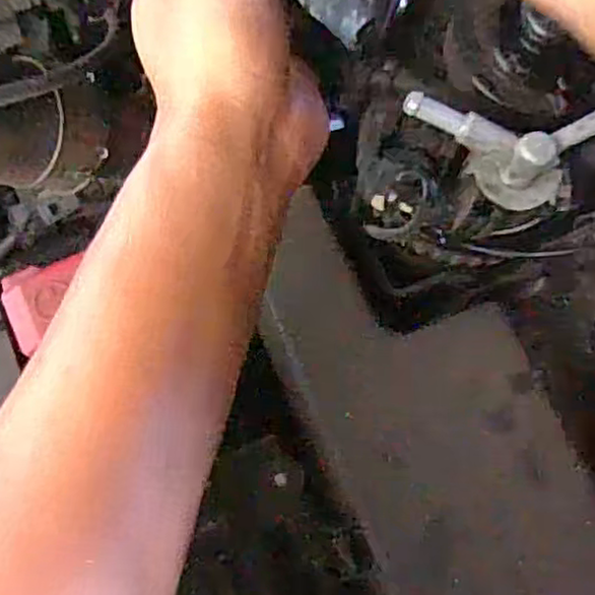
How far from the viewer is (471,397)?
33.4 cm

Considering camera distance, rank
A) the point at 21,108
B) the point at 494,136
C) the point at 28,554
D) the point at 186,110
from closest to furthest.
the point at 28,554 < the point at 186,110 < the point at 494,136 < the point at 21,108

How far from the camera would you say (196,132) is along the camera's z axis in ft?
0.752

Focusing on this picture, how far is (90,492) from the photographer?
21.7 cm

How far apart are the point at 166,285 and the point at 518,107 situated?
0.524 feet

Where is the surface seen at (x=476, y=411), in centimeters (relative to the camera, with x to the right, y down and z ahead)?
(8.4, 5.4, 33.3)

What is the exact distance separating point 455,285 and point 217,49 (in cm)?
16.5

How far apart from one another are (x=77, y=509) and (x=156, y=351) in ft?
0.181

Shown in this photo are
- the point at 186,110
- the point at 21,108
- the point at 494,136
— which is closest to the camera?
the point at 186,110

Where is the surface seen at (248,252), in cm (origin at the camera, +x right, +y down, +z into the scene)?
(-1.8, -1.6, 24.5)

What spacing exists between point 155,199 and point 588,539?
0.788 ft

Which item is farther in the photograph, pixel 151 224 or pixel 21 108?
pixel 21 108

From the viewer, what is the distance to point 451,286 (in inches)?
13.31

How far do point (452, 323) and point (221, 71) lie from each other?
168mm

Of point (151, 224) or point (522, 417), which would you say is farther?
point (522, 417)

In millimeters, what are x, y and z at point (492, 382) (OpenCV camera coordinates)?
(91, 40, 335)

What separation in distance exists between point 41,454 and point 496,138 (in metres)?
0.196

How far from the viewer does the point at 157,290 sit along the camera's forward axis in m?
0.227

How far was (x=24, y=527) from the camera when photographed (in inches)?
8.10

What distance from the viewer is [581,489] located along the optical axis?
1.047 ft

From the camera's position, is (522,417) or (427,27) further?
(522,417)

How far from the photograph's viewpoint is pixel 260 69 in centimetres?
23.4

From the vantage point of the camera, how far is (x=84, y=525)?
215mm
